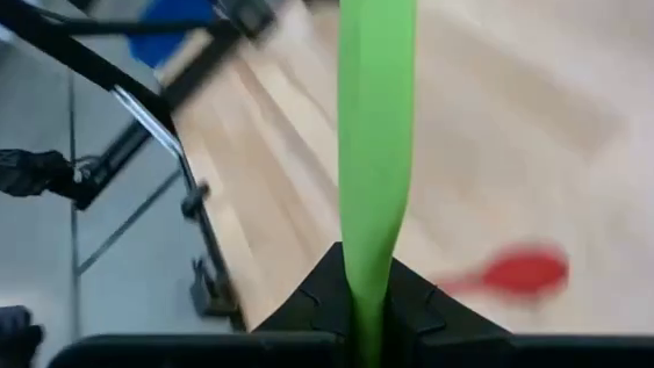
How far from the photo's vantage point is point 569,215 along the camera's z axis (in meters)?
0.32

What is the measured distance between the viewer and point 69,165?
72.4cm

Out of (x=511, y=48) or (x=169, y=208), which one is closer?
(x=511, y=48)

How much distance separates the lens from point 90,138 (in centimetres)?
284.1

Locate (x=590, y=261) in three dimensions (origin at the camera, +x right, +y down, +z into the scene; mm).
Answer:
(208, 62, 298)

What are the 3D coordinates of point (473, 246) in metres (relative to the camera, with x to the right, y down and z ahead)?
(0.135, 0.058, 0.348)

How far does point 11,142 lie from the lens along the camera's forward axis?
140.22 inches

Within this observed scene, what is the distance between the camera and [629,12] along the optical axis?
358 millimetres

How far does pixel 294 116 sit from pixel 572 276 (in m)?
0.38

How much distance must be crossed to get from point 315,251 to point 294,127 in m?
0.19

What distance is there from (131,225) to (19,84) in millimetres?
3426

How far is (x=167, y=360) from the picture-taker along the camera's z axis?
34mm

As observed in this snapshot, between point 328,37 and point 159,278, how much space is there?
5.466 ft

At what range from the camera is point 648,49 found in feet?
1.11

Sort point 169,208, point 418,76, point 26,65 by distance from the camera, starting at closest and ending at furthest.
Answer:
point 418,76
point 169,208
point 26,65

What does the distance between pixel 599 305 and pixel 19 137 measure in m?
4.56

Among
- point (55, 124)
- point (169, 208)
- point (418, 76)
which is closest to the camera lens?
point (418, 76)

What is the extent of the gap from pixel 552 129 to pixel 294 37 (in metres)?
0.42

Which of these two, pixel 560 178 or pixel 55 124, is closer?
pixel 560 178

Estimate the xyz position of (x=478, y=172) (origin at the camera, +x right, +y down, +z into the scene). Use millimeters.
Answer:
(148, -11, 372)

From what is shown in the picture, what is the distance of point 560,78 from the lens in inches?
14.44

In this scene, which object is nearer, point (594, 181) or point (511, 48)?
point (594, 181)

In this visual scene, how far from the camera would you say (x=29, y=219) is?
2910mm
